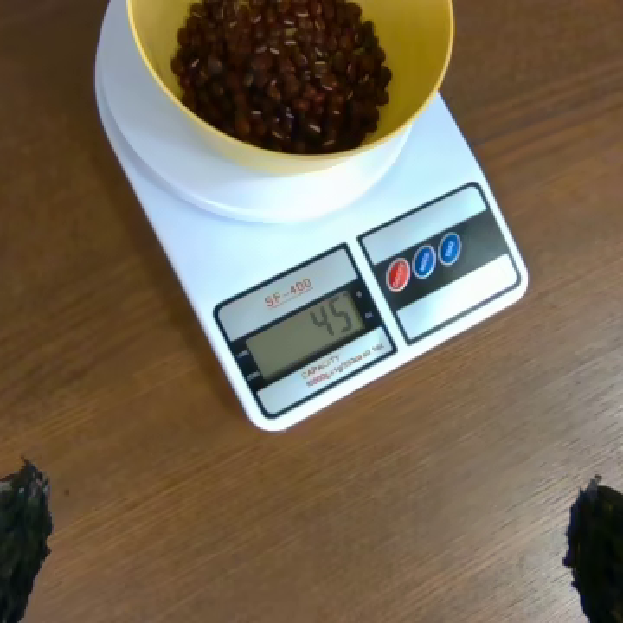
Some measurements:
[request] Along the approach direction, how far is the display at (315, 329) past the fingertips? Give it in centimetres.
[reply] 15.3 cm.
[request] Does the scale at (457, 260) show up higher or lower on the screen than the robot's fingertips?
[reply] Higher.
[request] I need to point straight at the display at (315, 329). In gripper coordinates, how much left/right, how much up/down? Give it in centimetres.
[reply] Left by 0.1 cm and down by 4.6 cm.
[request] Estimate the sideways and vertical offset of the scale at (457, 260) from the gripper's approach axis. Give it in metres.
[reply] Right by 0.066 m and down by 0.024 m.
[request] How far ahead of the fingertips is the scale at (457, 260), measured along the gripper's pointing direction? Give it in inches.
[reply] 7.2 in.
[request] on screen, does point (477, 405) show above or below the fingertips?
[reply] Above.
